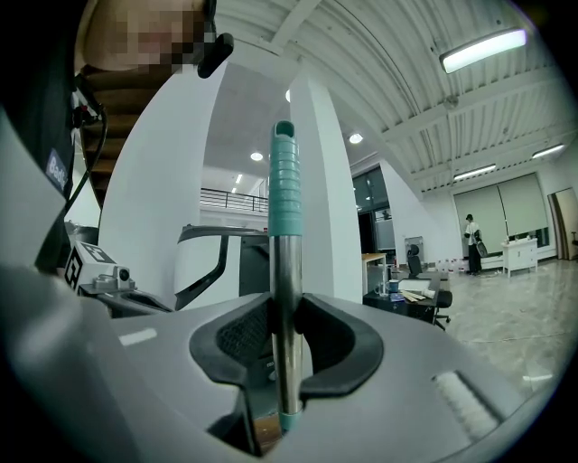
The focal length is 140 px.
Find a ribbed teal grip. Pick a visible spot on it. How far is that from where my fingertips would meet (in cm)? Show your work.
Where the fingertips would meet: at (280, 289), depth ≈ 10.7 cm
Ribbed teal grip: at (284, 176), depth ≈ 9.7 cm
Ahead = object depth − fingertip depth = 9.7 − 10.7 = -1.0 cm
Right of the fingertips ≈ 0.4 cm
Down from the fingertips ≈ -8.8 cm
Total distance = √(ahead² + right² + down²) = √((-1.0)² + 0.4² + (-8.8)²) = 8.9 cm
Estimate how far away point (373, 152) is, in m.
5.213
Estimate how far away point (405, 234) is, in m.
4.104
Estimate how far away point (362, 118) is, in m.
1.266
